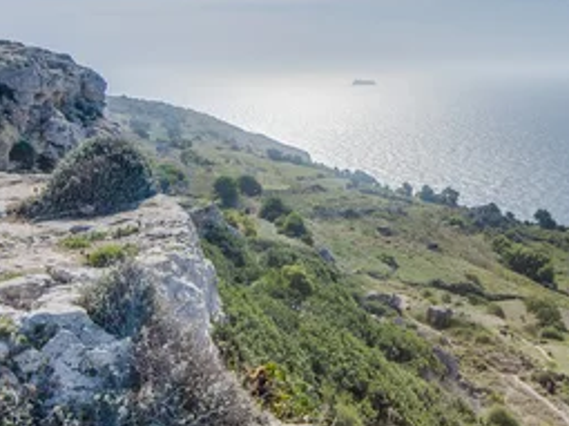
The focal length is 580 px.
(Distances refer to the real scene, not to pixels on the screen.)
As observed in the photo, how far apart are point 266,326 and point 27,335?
20.7 feet

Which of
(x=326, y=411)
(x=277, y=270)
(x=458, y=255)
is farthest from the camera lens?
(x=458, y=255)

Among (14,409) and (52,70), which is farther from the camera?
(52,70)

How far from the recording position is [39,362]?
6.59 metres

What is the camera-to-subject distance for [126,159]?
37.3 feet

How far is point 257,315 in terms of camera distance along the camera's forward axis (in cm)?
1337

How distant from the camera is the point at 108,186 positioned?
36.4ft

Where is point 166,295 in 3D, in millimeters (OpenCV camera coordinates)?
(-1269, 928, 7656)

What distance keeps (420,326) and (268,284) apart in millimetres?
17241

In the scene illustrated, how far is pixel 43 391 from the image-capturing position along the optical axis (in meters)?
6.41

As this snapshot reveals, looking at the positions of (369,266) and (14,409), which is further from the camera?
(369,266)

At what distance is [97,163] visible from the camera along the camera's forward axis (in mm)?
11198

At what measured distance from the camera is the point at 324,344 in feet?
51.6

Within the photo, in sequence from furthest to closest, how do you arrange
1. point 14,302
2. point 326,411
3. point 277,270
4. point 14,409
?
point 277,270, point 326,411, point 14,302, point 14,409

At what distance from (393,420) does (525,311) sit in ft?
137

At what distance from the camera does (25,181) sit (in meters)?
13.2

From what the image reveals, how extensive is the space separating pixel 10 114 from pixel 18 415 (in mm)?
28434

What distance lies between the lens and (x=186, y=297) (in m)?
7.95

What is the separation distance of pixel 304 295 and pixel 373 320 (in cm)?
369

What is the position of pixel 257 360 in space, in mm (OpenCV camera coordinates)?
(-244, 2076, 9079)

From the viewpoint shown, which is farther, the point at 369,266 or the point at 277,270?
the point at 369,266

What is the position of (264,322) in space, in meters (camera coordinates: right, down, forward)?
(-0.23, 2.22, 12.98)

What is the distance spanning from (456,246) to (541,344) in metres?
32.4
